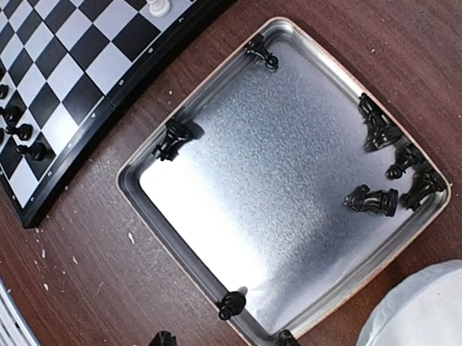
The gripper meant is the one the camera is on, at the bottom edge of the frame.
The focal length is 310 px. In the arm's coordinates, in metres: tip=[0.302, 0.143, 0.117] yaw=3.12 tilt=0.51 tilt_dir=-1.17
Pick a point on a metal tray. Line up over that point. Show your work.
Metal tray: at (246, 208)
Where the gripper would land: (260, 270)
Offset right in the image ~ -0.008 m
Offset up in the image ~ 0.042 m
Image right, in the arm's axes = (cos(yaw), sin(yaw)) = (cos(3.12), sin(3.12)) = (-1.000, 0.022)
Image up, in the arm's axes = (-sin(yaw), cos(yaw)) = (-0.022, -1.000)
Move = offset right * image right + offset up * image up = -0.008 * (-1.000, 0.022) + 0.042 * (-0.022, -1.000) = (0.007, -0.042) m
Target = tip + move = (0.302, 0.143) + (0.007, -0.042) = (0.309, 0.101) m
Distance to move = sqrt(0.007**2 + (-0.042)**2) = 0.043 m
Lined up already (within 0.02 m)? 0.043 >= 0.02, so no
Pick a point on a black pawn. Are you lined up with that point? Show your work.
Black pawn: at (362, 201)
Where the gripper would land: (260, 270)
Offset right in the image ~ 0.067 m
Offset up in the image ~ 0.044 m
Image right, in the arm's axes = (cos(yaw), sin(yaw)) = (cos(3.12), sin(3.12)) = (-1.000, 0.022)
Image up, in the arm's axes = (-sin(yaw), cos(yaw)) = (-0.022, -1.000)
Move = offset right * image right + offset up * image up = 0.067 * (-1.000, 0.022) + 0.044 * (-0.022, -1.000) = (-0.068, -0.043) m
Target = tip + move = (0.302, 0.143) + (-0.068, -0.043) = (0.234, 0.100) m
Distance to move = sqrt((-0.068)**2 + (-0.043)**2) = 0.080 m
Lined up (within 0.02 m)? 0.080 >= 0.02, so no
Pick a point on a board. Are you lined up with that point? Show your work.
Board: at (77, 41)
Where the gripper would land: (260, 270)
Offset right in the image ~ -0.142 m
Offset up in the image ~ 0.183 m
Image right, in the arm's axes = (cos(yaw), sin(yaw)) = (cos(3.12), sin(3.12)) = (-1.000, 0.022)
Image up, in the arm's axes = (-sin(yaw), cos(yaw)) = (-0.022, -1.000)
Move = offset right * image right + offset up * image up = -0.142 * (-1.000, 0.022) + 0.183 * (-0.022, -1.000) = (0.138, -0.186) m
Target = tip + move = (0.302, 0.143) + (0.138, -0.186) = (0.440, -0.043) m
Distance to move = sqrt(0.138**2 + (-0.186)**2) = 0.232 m
Lined up (within 0.02 m)? 0.232 >= 0.02, so no
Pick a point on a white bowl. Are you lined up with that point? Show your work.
White bowl: at (430, 341)
Where the gripper would land: (260, 270)
Offset right in the image ~ 0.121 m
Offset up in the image ~ -0.053 m
Image right, in the arm's axes = (cos(yaw), sin(yaw)) = (cos(3.12), sin(3.12)) = (-1.000, 0.022)
Image up, in the arm's axes = (-sin(yaw), cos(yaw)) = (-0.022, -1.000)
Move = offset right * image right + offset up * image up = 0.121 * (-1.000, 0.022) + (-0.053) * (-0.022, -1.000) = (-0.120, 0.056) m
Target = tip + move = (0.302, 0.143) + (-0.120, 0.056) = (0.182, 0.199) m
Distance to move = sqrt((-0.120)**2 + 0.056**2) = 0.132 m
Lined up (within 0.02 m)? 0.132 >= 0.02, so no
